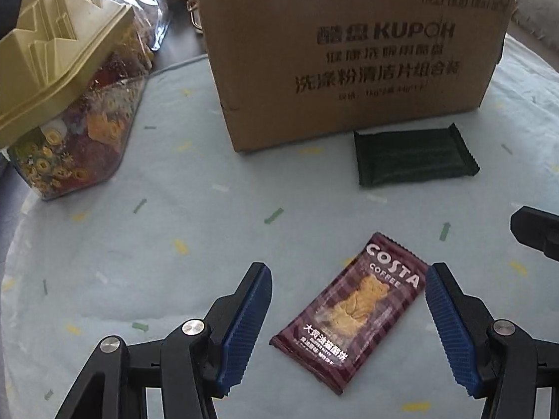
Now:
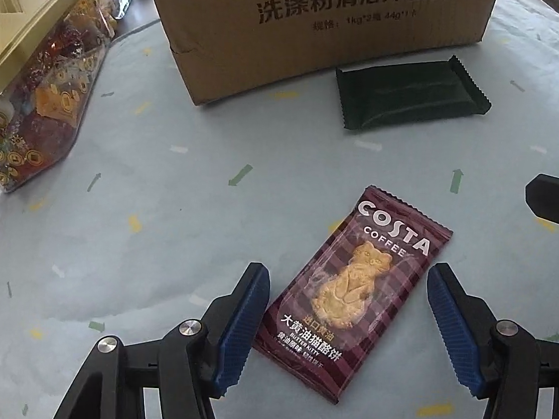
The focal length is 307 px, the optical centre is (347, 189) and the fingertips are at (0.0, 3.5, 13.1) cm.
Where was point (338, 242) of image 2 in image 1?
[349, 273]
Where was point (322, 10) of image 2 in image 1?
[346, 84]
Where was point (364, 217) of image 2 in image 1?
[371, 256]
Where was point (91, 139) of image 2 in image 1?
[136, 168]
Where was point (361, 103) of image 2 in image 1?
[373, 163]
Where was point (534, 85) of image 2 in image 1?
[522, 148]
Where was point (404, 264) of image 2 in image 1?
[398, 293]
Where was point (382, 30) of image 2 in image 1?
[394, 101]
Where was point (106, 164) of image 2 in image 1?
[152, 192]
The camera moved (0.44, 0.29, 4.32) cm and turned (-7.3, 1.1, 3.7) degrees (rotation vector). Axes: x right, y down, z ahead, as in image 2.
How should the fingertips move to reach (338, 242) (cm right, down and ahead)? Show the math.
Same point in image 1: (349, 273)
Lens distortion: too large to triangulate
Estimated depth ≈ 12.9 cm
Right of the camera = (x − centre x) × depth ÷ focal length = (338 − 347) × 12.9 ÷ 307 = -0.4 cm
Down from the camera = (y − centre y) × depth ÷ focal length = (242 − 189) × 12.9 ÷ 307 = 2.2 cm
From the fingertips = (right, down, depth) − fingertips = (-0.4, 2.2, 12.9) − (0.0, 3.5, 13.1) = (-0.4, -1.3, -0.2) cm
Would closing now pinch that exact spot? maybe
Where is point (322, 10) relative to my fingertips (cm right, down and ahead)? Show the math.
Same point in image 1: (346, 84)
Lens distortion: too large to triangulate
Estimated depth ≈ 15.4 cm
Right of the camera ≈ -1.5 cm
Down from the camera ≈ -10.3 cm
From the fingertips = (right, down, depth) − fingertips = (-1.5, -10.3, 15.4) − (0.0, 3.5, 13.1) = (-1.5, -13.8, 2.3) cm
Would closing now pinch that exact spot? no
